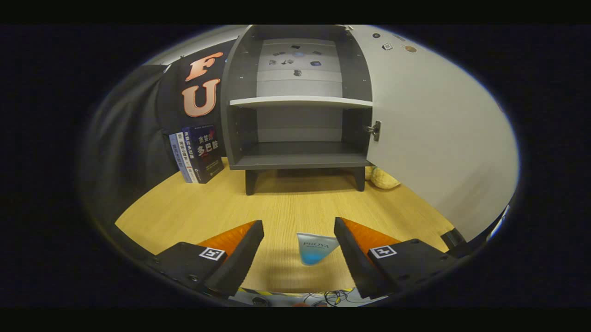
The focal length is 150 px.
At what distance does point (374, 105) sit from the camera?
380 millimetres

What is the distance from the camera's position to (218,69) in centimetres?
63.6

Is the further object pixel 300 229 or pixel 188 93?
pixel 188 93

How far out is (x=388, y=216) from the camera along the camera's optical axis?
0.355 metres

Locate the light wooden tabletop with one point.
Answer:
(184,207)

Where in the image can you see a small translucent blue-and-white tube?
[314, 249]

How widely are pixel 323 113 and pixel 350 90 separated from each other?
197 mm

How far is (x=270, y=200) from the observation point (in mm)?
444

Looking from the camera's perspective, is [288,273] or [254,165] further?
[254,165]

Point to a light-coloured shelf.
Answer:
(300, 102)

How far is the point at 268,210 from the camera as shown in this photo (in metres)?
0.403

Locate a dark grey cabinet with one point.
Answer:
(238, 115)

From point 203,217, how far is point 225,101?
387 mm

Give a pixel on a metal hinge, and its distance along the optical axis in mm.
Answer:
(375, 130), 395 mm

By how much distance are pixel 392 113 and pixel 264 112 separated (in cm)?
56.8

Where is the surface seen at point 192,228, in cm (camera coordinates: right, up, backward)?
(-28.4, -17.4, -30.1)

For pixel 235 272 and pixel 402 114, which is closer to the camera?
pixel 235 272

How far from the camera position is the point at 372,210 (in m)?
0.388

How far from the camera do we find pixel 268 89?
628 millimetres

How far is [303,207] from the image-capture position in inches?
16.34

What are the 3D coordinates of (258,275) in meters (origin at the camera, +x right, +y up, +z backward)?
(-0.074, -0.217, -0.204)

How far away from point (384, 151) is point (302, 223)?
309 mm
